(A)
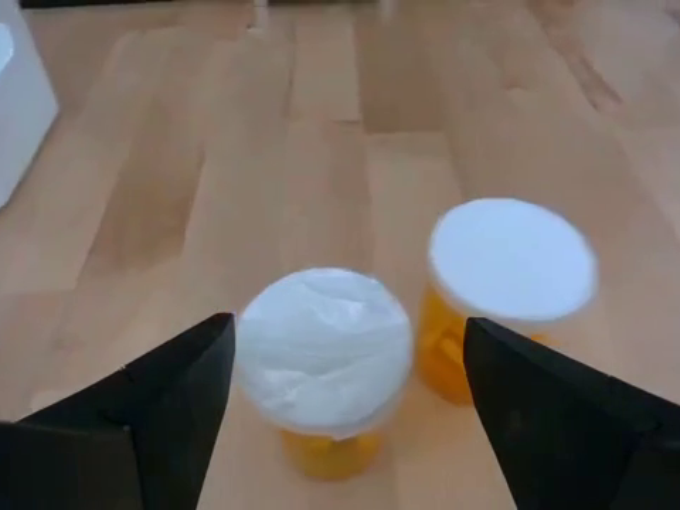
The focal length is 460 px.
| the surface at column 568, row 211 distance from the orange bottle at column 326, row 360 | 17.6 cm. |
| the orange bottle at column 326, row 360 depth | 10.4 cm. |
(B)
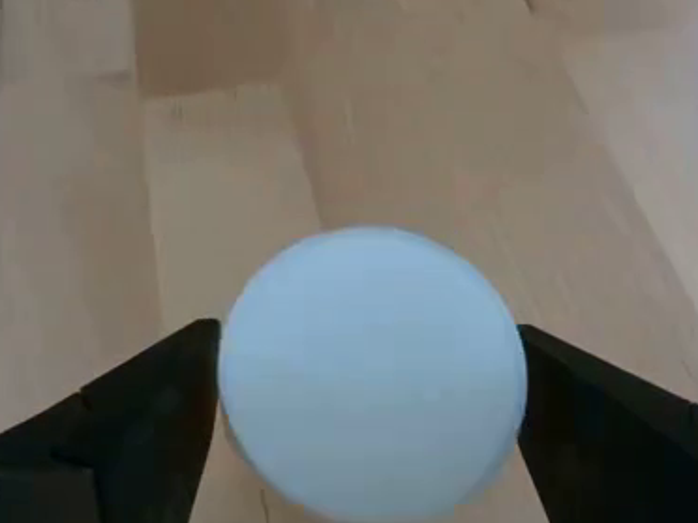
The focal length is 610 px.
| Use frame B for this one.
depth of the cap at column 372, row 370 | 8.4 cm. |
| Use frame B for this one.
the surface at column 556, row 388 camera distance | 8.9 cm. |
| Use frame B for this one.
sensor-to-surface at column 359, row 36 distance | 20.6 cm. |
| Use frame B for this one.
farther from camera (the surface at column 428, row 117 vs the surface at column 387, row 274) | The surface at column 428, row 117. |
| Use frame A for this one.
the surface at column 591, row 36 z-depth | 33.9 cm. |
